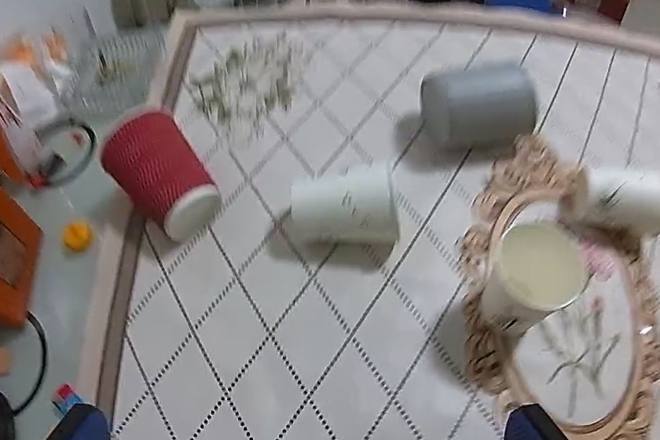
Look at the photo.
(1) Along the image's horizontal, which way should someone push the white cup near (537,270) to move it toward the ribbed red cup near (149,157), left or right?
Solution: Left
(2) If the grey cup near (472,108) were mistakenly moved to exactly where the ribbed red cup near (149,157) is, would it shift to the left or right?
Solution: Left
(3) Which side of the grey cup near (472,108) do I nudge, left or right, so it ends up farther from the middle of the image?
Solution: Left
